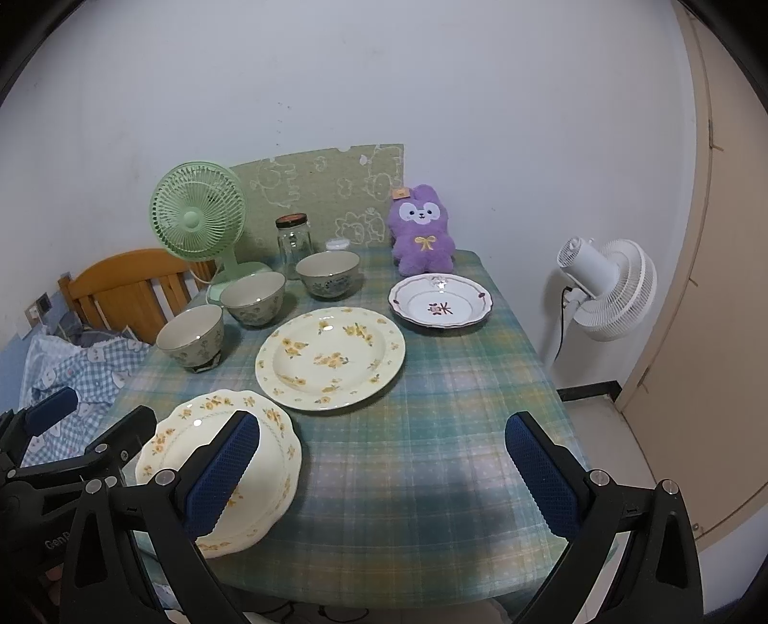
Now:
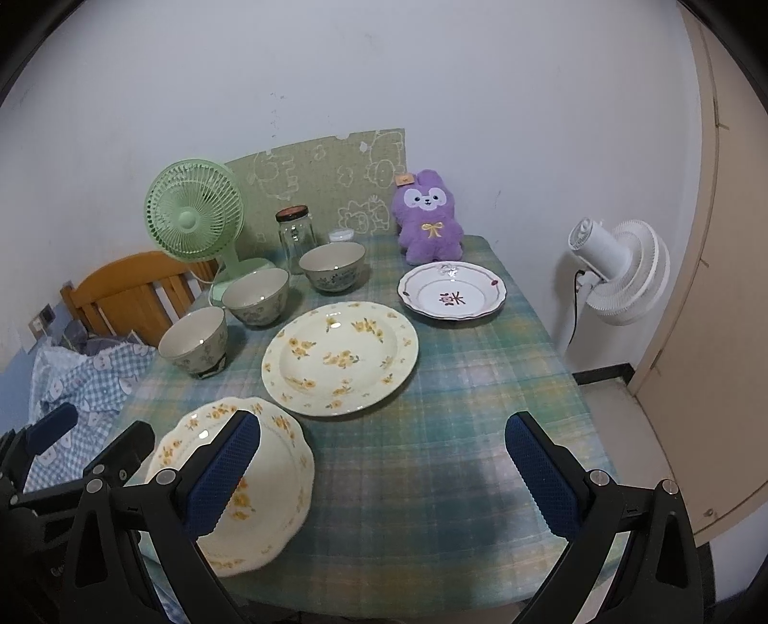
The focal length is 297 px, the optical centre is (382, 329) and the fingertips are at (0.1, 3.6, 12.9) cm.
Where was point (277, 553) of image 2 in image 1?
[261, 536]
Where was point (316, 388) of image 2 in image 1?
[306, 385]
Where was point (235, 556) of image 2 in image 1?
[222, 539]
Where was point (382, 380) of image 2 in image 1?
[369, 380]
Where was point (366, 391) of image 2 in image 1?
[354, 389]
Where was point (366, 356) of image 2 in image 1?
[355, 358]
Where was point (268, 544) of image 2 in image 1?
[253, 528]
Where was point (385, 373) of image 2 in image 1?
[372, 374]
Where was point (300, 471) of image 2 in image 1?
[287, 460]
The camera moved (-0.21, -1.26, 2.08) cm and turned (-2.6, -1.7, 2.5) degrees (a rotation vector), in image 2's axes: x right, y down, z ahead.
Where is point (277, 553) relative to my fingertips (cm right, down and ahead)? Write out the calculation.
Match in image 1: (261, 536)
Lens distortion: too large to triangulate
Estimated depth: about 17.8 cm
Right of the camera: about -8.5 cm
Down from the camera: about 18.2 cm
Offset = (right, down, depth) - fingertips = (-8.5, 18.2, 17.8) - (0.1, 3.6, 12.9) = (-8.6, 14.6, 4.9) cm
Would the fingertips close on that exact spot? no
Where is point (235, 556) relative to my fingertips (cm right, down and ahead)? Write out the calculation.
Match in image 1: (222, 539)
Lens distortion: too large to triangulate
Estimated depth: about 18.1 cm
Right of the camera: about -13.0 cm
Down from the camera: about 20.3 cm
Offset = (right, down, depth) - fingertips = (-13.0, 20.3, 18.1) - (0.1, 3.6, 12.9) = (-13.1, 16.7, 5.2) cm
Would the fingertips close on that exact spot? no
